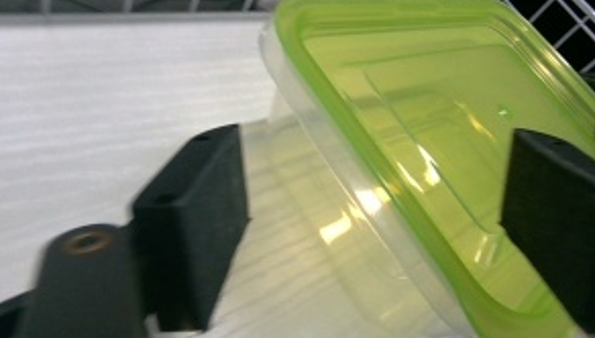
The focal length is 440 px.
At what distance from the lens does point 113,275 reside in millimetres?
67

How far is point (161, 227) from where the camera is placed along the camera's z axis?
0.077 m

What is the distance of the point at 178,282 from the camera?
0.080 meters

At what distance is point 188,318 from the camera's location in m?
0.082

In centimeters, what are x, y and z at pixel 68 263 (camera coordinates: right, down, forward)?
(-3.4, 1.4, 7.0)

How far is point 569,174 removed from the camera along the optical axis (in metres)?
0.079

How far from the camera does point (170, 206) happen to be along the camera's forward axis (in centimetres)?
7.6

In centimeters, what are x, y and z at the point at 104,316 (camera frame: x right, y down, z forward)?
(-2.4, 1.9, 5.9)

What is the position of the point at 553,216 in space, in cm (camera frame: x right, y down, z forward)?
(5.2, 1.0, 8.4)

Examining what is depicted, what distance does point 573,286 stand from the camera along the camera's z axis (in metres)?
0.076

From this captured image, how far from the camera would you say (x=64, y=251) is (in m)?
0.073

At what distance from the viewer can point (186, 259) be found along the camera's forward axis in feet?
0.258
